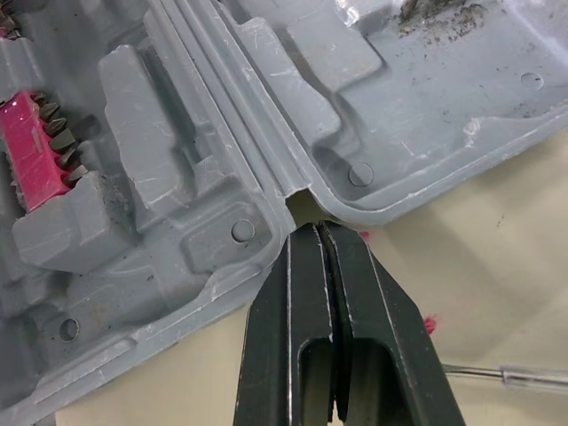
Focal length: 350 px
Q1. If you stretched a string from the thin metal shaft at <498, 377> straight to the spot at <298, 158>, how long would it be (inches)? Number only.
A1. 3.5

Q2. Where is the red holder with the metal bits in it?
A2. In the left half of the open case

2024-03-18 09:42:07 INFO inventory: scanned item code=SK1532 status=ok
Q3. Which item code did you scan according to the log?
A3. The scanned item code was SK1532.

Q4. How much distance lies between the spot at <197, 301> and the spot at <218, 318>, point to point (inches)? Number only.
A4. 0.3

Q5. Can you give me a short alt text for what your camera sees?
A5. Black gripper above an open, worn plastic tool case

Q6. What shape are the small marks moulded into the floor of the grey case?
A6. They are small circles.

